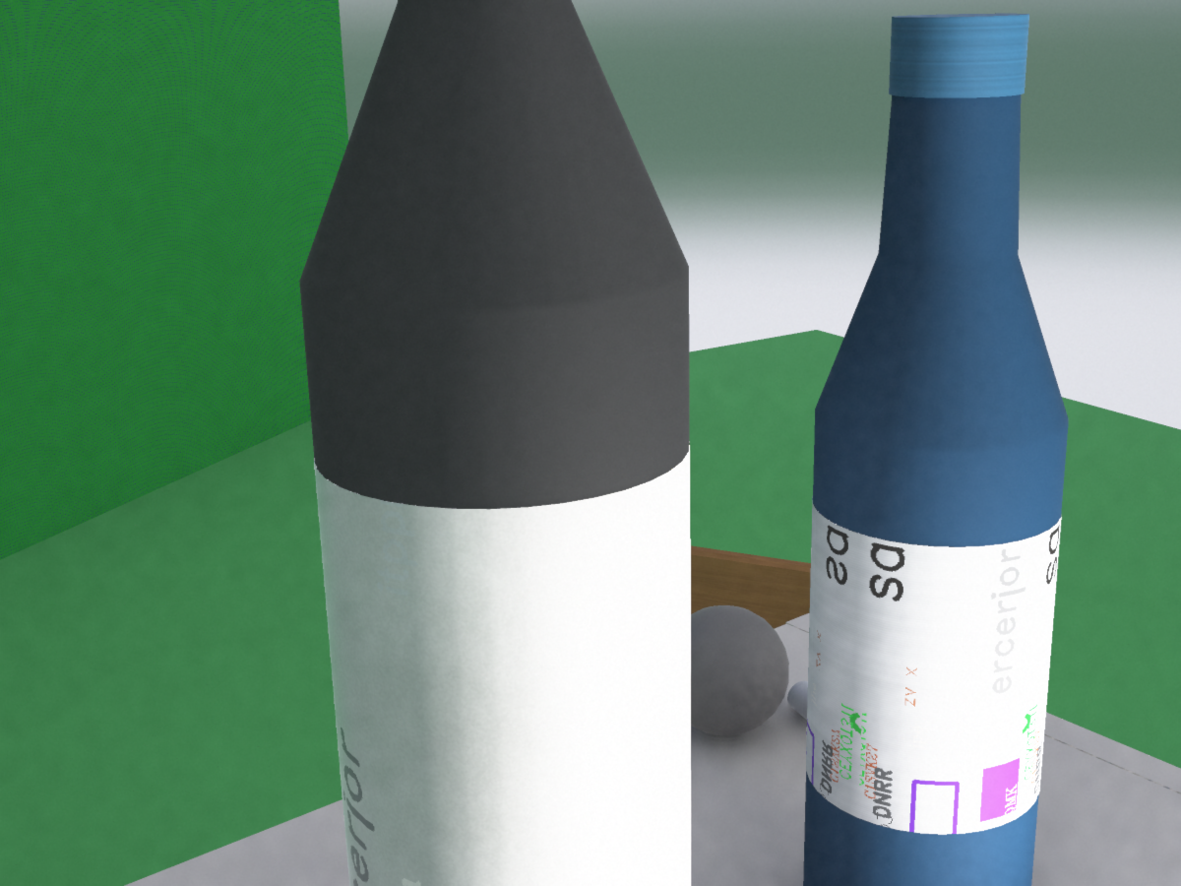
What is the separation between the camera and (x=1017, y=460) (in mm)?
326

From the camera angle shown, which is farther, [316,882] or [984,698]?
[316,882]

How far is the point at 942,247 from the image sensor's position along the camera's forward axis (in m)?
0.324

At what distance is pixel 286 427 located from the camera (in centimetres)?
536.2

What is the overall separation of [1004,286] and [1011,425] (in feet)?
0.104

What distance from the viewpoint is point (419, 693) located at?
273mm

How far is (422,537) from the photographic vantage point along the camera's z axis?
10.32 inches

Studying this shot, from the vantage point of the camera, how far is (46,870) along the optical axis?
267.8 cm

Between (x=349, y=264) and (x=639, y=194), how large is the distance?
0.054 meters

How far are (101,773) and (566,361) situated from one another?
3023 millimetres

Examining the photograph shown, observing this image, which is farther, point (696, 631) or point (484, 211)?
point (696, 631)

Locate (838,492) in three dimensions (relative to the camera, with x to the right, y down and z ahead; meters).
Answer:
(0.059, 0.012, 0.342)

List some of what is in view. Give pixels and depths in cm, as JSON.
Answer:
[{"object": "ball", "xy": [734, 670], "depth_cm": 45.9}]

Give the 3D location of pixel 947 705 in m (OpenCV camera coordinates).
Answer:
(0.084, 0.062, 0.341)

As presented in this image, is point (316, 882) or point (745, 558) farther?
point (745, 558)

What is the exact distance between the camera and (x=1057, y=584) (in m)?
3.842

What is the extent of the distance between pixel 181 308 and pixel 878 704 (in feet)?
15.332

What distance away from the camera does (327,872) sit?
16.20 inches
